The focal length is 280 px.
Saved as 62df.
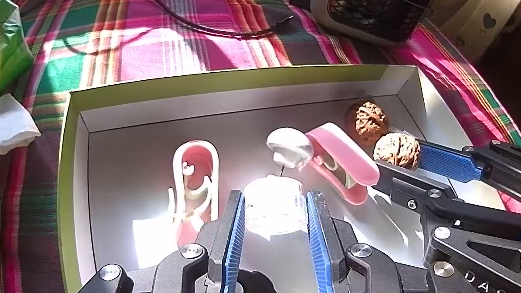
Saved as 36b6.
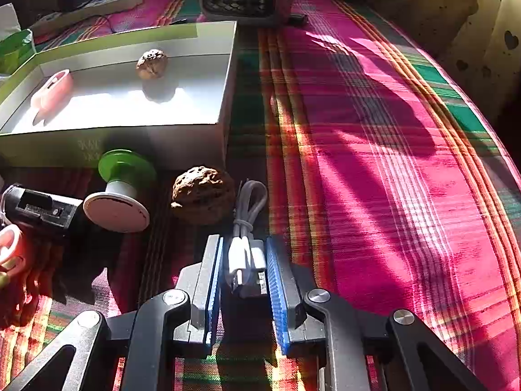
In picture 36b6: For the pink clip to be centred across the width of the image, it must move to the right.
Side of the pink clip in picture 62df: right.
